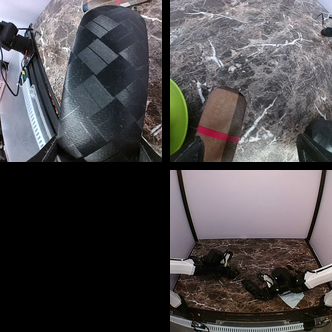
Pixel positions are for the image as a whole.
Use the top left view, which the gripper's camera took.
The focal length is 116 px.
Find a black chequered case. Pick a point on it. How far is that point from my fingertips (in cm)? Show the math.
Where the fingertips would meet: at (96, 140), depth ≈ 9.4 cm
Black chequered case: at (106, 84), depth ≈ 7.2 cm
Ahead = object depth − fingertip depth = 7.2 − 9.4 = -2.2 cm
Right of the fingertips ≈ 0.6 cm
Down from the fingertips ≈ -5.0 cm
Total distance = √(ahead² + right² + down²) = √((-2.2)² + 0.6² + (-5.0)²) = 5.5 cm
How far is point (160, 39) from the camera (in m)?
0.14
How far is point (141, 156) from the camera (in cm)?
6.4
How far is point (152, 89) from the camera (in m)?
0.14
